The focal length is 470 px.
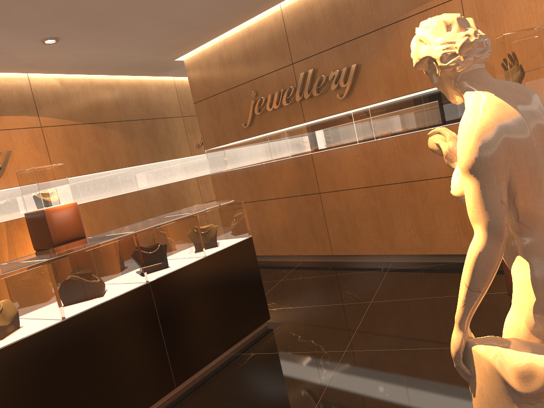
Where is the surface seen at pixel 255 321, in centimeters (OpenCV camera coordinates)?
(-15, 106, 423)

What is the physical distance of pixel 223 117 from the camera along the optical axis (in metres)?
7.02

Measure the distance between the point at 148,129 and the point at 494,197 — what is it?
7.45m

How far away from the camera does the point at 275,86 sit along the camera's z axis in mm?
6179

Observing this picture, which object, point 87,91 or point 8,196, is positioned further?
point 87,91

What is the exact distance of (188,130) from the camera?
8.83 m

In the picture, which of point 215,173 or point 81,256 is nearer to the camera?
point 81,256

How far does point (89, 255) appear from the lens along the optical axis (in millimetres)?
2966

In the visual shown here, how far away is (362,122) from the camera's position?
17.7 ft

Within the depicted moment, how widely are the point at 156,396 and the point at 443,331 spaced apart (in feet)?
6.93

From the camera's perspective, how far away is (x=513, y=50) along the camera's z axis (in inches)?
126

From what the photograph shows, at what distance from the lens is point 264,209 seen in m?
6.85

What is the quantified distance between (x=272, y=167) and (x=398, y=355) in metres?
3.75

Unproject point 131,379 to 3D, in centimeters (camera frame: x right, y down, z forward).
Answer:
(-92, 115, 310)

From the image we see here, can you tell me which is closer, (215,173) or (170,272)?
(170,272)

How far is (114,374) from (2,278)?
0.94 meters

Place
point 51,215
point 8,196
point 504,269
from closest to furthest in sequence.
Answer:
1. point 504,269
2. point 51,215
3. point 8,196

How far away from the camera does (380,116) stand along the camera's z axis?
5.23 metres

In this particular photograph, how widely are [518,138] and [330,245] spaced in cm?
498

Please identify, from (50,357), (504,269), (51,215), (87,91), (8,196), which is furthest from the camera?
(87,91)

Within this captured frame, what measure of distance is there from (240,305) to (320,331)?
0.71 metres

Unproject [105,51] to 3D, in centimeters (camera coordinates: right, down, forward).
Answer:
(-216, -198, 612)

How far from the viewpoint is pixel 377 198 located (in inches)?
216
